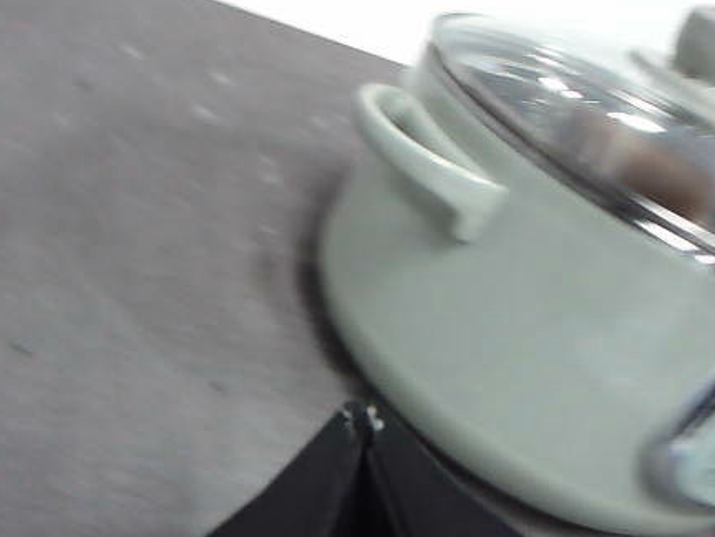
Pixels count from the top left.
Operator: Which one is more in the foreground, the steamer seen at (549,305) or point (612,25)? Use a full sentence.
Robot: Looking at the steamer seen at (549,305) and point (612,25), what sits nearer the lens is the steamer seen at (549,305).
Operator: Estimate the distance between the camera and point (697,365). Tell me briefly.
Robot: Point (697,365) has a depth from the camera of 9.8 in.
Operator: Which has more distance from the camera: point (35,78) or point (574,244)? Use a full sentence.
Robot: Given point (574,244) and point (35,78), the farther one from the lens is point (35,78).
